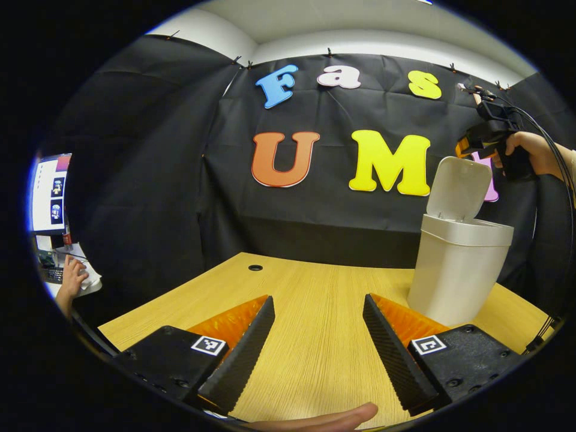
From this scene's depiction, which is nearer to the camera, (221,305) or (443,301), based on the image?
(443,301)

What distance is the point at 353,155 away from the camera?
0.69 m

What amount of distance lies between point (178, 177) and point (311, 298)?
723 mm

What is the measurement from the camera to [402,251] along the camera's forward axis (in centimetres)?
63.0

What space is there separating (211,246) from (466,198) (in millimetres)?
985

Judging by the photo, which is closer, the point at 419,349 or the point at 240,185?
the point at 419,349

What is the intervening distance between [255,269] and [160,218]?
44.8 centimetres

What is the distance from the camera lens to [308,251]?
28.98 inches

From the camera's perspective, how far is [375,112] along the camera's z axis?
0.65m

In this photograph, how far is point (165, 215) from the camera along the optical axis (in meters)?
0.67

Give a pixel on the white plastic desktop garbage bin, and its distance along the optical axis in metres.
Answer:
(457, 270), 0.225 metres

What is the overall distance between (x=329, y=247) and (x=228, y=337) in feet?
2.16

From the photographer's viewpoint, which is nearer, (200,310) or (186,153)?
(200,310)

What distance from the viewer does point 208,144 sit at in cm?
80.6

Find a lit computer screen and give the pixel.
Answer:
[50,193]

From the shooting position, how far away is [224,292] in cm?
45.7

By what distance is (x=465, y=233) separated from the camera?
21.5cm

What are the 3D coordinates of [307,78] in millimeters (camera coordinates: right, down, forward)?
(52, -789, 730)

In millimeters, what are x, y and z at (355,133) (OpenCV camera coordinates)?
(258, -386, 678)
